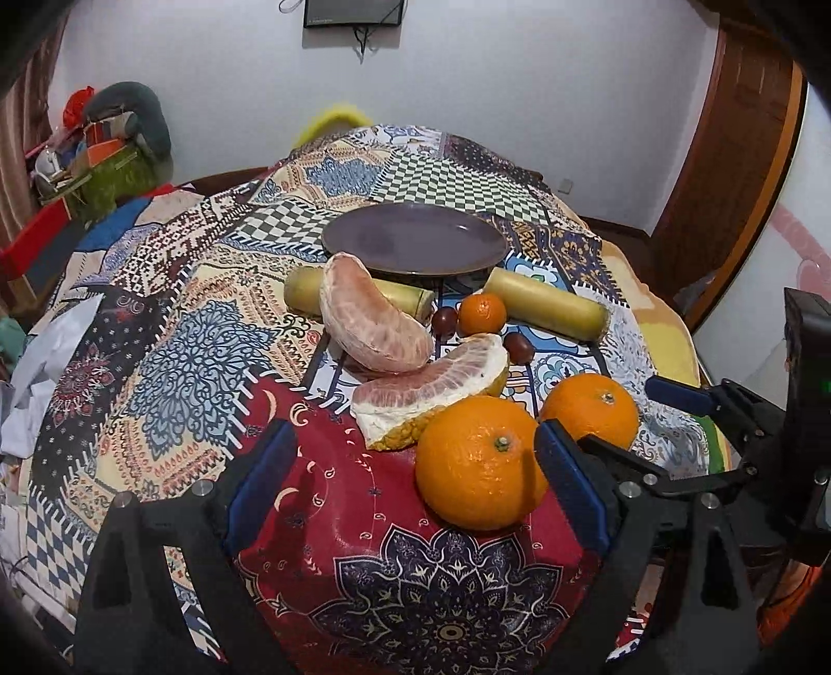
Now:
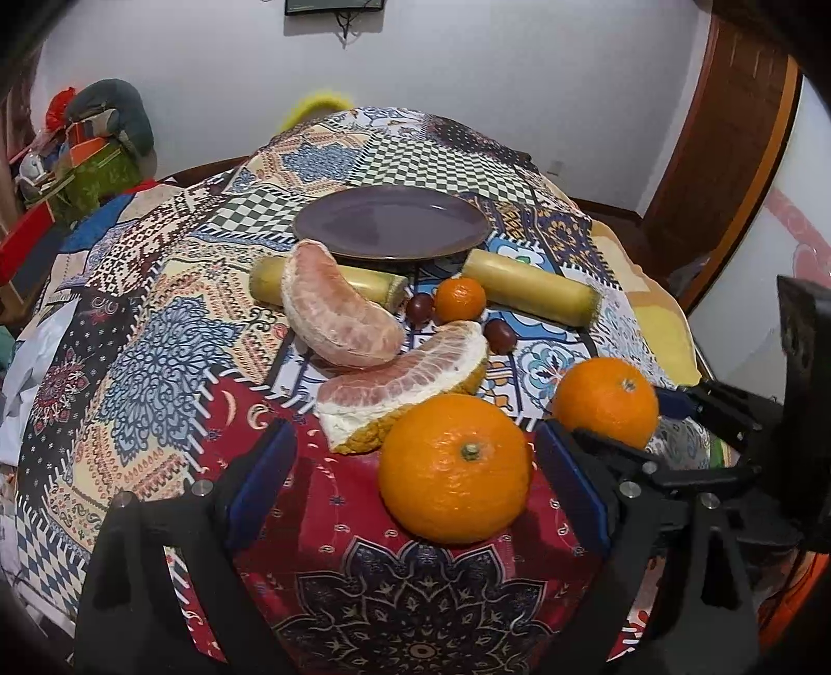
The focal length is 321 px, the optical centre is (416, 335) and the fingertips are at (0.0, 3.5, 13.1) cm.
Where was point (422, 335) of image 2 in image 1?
[447, 346]
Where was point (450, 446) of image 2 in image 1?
[484, 438]
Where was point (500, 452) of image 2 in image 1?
[526, 445]
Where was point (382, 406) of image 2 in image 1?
[416, 407]
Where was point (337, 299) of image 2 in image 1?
[374, 309]
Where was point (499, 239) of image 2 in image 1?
[516, 258]
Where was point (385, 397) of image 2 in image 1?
[419, 399]
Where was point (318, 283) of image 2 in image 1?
[355, 293]
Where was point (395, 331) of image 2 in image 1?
[426, 340]
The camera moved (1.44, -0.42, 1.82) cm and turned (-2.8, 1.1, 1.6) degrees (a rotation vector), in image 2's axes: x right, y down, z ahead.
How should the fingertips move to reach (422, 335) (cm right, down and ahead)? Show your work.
Same point in image 1: (447, 346)
Lens distortion: small
Corrected for the turn = (447, 346) rotated by (2.8, -1.1, -1.6) degrees = (441, 330)
Shift in x = 441 − 422 = 19 px
Pixels from centre = 441 − 416 = 25 px
Depth = (focal length × move right − pixels from centre × move ahead) ÷ shift = (321 × 1.44 − 25 × 1.82) ÷ 19 = (462.24 − 45.5) ÷ 19 = 416.74 ÷ 19 = 21.9 cm
Right of the camera = (x − centre x) × depth ÷ focal length = (422 − 416) × 21.9 ÷ 321 = 0.4 cm
Down from the camera = (y − centre y) × depth ÷ focal length = (335 − 335) × 21.9 ÷ 321 = 0.0 cm
From the fingertips = (right, down, depth) − fingertips = (0.4, 0.0, 21.9) − (0.0, 3.5, 13.1) = (0.4, -3.5, 8.8) cm
Is that point where the fingertips would close? no
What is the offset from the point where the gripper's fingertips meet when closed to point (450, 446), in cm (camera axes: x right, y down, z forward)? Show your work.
Same point in image 1: (484, 438)
Lens distortion: too large to triangulate
Depth ≈ 11.3 cm
Right of the camera ≈ 1.2 cm
Down from the camera ≈ 4.1 cm
From the fingertips = (right, down, depth) − fingertips = (1.2, 4.1, 11.3) − (0.0, 3.5, 13.1) = (1.2, 0.6, -1.8) cm
Is that point where the fingertips would close? yes
